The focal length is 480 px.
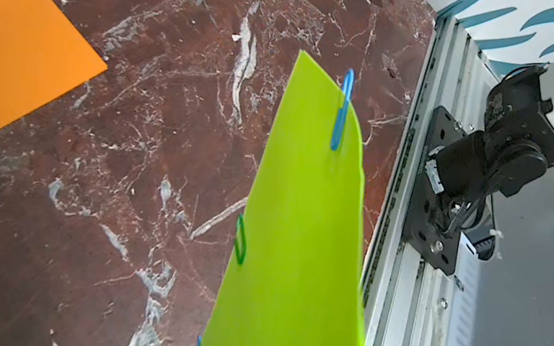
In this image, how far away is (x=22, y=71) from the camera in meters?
0.300

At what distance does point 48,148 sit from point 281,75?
0.668 ft

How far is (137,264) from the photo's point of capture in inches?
11.93

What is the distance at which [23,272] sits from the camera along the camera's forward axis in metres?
0.269

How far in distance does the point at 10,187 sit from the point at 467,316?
401 mm

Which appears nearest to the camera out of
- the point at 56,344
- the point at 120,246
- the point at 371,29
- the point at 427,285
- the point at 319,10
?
the point at 56,344

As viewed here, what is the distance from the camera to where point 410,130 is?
0.530m

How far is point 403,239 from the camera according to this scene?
455 mm

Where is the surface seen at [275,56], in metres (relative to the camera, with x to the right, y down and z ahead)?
(0.001, -0.100, 0.438)

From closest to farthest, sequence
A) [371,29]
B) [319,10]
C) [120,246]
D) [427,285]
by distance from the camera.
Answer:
[120,246]
[427,285]
[319,10]
[371,29]

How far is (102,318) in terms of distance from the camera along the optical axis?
0.928 ft

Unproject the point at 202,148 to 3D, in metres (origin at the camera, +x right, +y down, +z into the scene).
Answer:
(-0.051, -0.018, 0.358)

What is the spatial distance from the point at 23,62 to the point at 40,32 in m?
0.024

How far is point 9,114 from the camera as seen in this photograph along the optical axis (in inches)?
11.38

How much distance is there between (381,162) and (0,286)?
0.329 m

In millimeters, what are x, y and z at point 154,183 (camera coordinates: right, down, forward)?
(-76, 5, 326)

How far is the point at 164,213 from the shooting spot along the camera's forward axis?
32.4 cm

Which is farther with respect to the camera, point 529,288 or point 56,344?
point 529,288

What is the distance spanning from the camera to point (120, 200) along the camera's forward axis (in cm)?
31.0

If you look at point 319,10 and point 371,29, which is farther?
point 371,29

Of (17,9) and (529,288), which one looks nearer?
(17,9)

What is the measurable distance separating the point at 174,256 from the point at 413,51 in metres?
0.420
